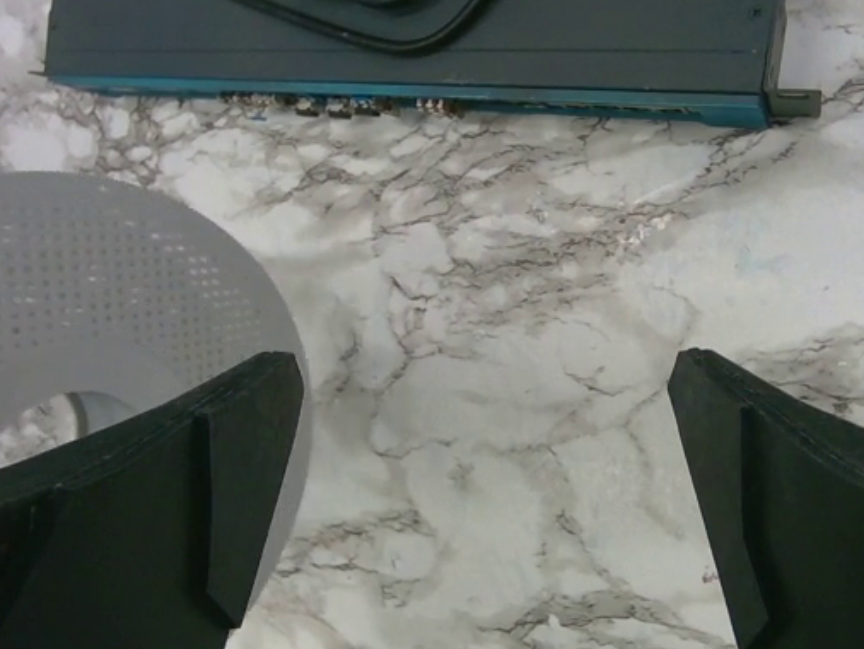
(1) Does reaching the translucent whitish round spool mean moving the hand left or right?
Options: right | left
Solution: left
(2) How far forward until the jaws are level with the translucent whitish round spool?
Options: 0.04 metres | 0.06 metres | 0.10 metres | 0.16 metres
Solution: 0.06 metres
